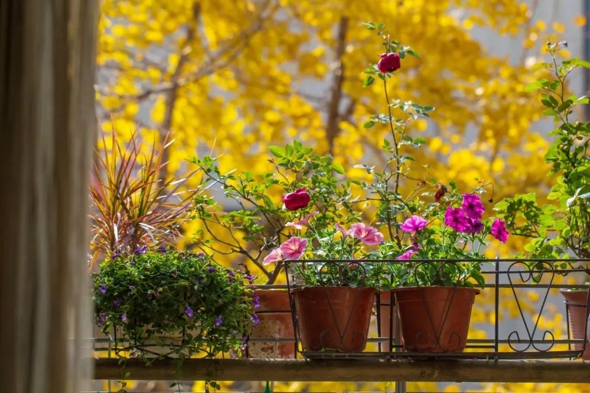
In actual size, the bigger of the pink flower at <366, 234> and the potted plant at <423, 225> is the potted plant.
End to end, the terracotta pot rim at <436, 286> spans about 0.17 meters.
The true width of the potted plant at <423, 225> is 0.28 meters.
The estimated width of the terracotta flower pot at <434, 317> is 0.14 meters.
